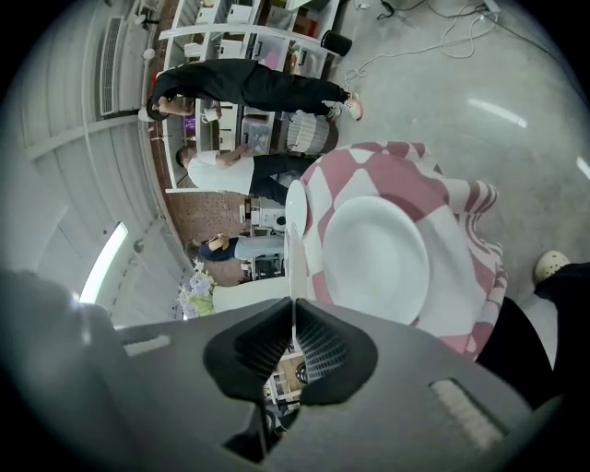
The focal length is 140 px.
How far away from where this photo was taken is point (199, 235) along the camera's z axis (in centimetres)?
284.6

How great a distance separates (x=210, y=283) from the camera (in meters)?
0.339

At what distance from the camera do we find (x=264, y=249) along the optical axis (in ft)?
5.670

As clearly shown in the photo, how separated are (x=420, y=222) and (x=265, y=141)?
66.75 inches

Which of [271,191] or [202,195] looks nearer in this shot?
[271,191]

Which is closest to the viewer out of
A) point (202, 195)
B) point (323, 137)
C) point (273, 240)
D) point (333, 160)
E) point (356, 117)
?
point (333, 160)

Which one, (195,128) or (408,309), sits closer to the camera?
(408,309)

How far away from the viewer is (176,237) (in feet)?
8.546

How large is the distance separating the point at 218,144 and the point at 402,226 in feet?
8.066

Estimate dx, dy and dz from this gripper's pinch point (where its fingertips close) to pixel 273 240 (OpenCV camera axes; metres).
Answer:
(-0.275, 0.053, 1.684)

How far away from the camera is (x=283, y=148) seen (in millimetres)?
1889

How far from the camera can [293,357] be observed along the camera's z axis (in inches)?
57.56

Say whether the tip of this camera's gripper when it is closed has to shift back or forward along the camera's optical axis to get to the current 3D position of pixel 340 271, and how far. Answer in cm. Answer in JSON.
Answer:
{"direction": "forward", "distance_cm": 6.8}

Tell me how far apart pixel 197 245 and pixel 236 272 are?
2.892 meters

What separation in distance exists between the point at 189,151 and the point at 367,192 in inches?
66.91

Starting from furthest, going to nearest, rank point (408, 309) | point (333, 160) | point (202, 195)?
point (202, 195) → point (333, 160) → point (408, 309)

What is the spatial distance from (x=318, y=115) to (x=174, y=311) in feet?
15.415

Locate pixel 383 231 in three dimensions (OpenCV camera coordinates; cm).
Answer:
(7.9, 0.0, 11.3)

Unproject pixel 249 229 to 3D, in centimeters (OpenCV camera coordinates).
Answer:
(-102.2, -6.4, 302.8)

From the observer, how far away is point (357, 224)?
14.3 cm

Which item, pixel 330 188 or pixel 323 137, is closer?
pixel 330 188

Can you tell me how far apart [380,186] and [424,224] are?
5.7 centimetres

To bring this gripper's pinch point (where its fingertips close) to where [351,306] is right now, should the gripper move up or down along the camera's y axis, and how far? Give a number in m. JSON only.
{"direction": "down", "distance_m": 0.038}

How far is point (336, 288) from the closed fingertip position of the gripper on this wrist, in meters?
0.102

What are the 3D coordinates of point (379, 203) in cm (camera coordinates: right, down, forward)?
(7.6, -2.6, 11.4)

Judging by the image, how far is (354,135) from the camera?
3.117 ft

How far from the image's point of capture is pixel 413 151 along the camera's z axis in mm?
260
